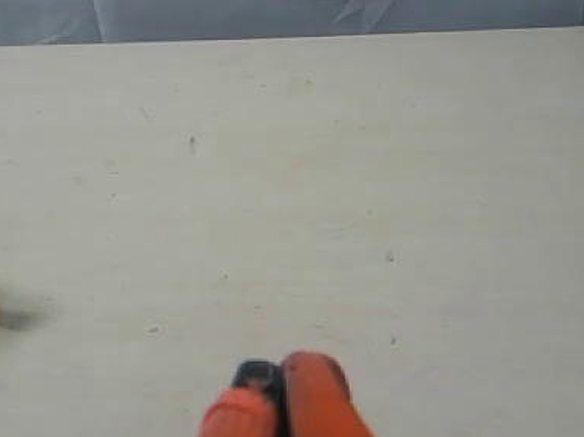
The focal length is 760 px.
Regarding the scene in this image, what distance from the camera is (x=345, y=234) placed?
1.433 feet

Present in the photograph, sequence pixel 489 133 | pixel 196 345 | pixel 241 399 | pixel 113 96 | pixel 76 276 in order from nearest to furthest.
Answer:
pixel 241 399, pixel 196 345, pixel 76 276, pixel 489 133, pixel 113 96

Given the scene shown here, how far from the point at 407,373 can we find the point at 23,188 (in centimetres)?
27.8

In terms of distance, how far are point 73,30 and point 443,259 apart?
50.0cm

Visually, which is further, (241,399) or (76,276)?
(76,276)

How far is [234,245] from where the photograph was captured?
0.432 meters

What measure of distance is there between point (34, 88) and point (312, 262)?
0.314 metres

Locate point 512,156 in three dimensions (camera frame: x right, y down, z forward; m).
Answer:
(0.145, -0.041, 0.501)

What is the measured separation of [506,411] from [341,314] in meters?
0.092

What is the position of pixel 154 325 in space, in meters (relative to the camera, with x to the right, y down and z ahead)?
(-0.069, 0.054, 0.381)

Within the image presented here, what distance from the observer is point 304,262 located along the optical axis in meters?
0.417

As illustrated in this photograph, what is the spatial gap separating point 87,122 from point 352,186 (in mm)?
211

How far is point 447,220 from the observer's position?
1.459 ft

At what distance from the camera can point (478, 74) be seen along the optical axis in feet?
1.970

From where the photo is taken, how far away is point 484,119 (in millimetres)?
542

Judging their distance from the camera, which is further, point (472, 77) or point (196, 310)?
point (472, 77)

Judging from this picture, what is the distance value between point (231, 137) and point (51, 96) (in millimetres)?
164

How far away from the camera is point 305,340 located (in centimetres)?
36.8

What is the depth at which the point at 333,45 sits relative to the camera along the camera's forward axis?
0.658 metres

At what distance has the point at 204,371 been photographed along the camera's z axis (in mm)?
354

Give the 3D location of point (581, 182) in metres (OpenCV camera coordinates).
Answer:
(0.179, -0.022, 0.473)

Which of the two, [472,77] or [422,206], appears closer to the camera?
[422,206]

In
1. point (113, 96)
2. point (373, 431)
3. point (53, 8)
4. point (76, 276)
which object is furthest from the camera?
point (53, 8)
